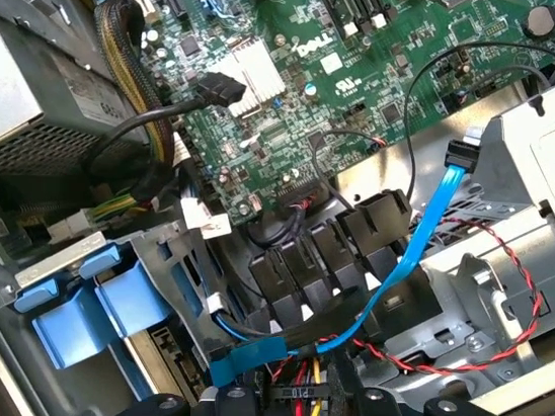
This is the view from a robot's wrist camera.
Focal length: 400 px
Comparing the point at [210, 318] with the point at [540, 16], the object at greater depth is the point at [540, 16].
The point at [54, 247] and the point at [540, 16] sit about 359mm from each other.
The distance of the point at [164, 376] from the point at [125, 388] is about 69mm.
